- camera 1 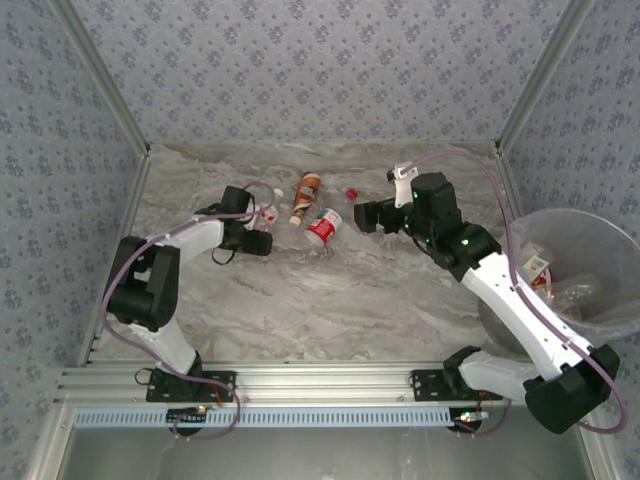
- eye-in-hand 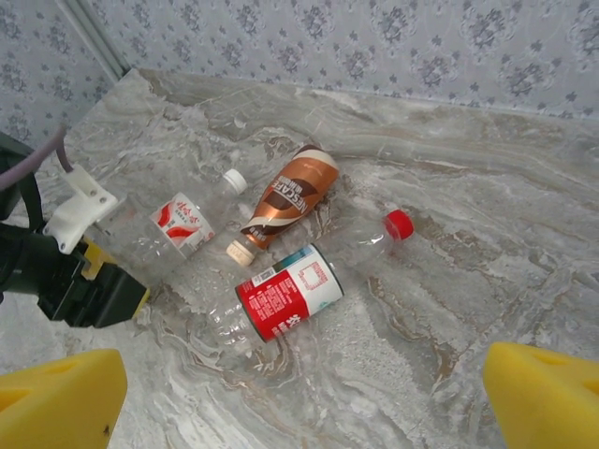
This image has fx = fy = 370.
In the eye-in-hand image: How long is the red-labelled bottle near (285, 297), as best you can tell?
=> About 22.5 centimetres.
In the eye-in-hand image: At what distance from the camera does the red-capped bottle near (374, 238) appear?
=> About 41.5 centimetres.
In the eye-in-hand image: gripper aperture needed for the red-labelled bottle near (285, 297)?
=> About 6.1 centimetres.
